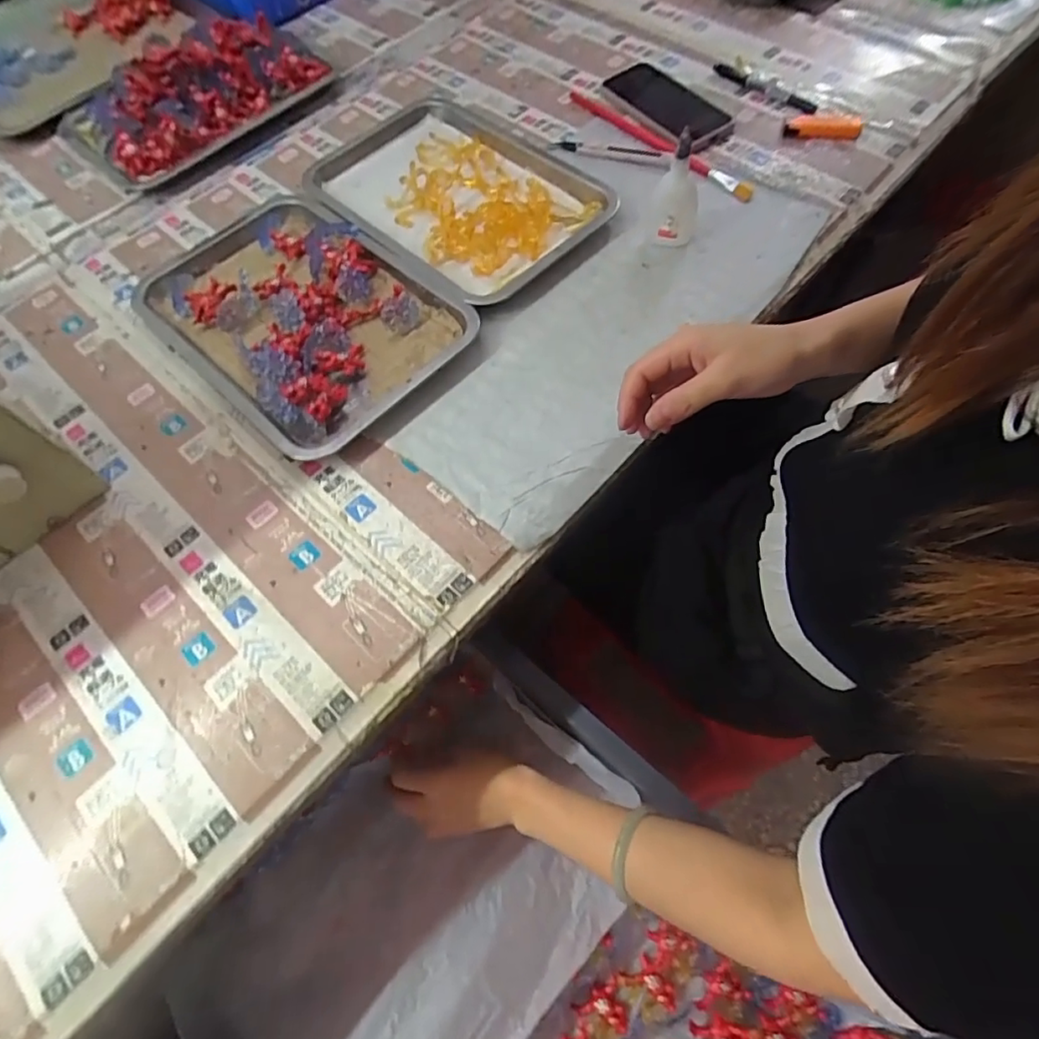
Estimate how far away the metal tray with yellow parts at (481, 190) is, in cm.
58.1
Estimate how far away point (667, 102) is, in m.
0.625
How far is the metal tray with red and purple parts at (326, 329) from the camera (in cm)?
51.3
